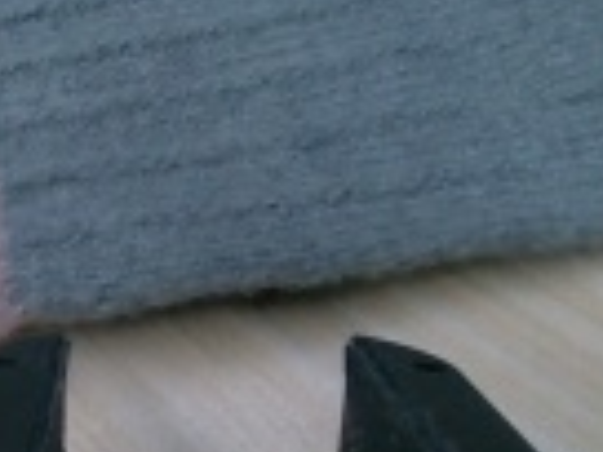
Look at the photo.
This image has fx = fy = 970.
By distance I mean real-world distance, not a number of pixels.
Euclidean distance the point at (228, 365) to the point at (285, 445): 14 mm
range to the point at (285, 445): 130 mm
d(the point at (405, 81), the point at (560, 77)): 25 mm
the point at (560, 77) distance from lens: 169 mm
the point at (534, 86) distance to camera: 167 mm
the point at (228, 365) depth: 136 mm
